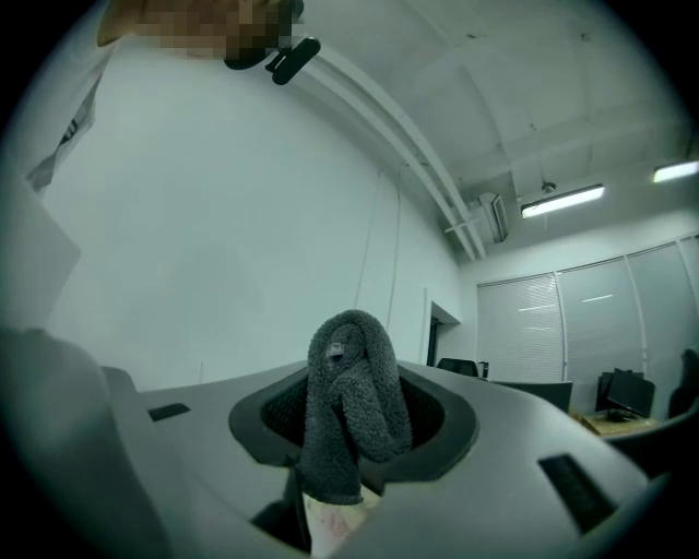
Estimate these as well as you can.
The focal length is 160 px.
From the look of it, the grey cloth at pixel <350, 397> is 2.5 inches from the camera.
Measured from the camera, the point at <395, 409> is 2.4 inches away.
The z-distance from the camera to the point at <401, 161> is 69.2 inches.
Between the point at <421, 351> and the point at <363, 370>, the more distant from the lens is the point at <421, 351>.
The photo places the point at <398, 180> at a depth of 65.6 inches.
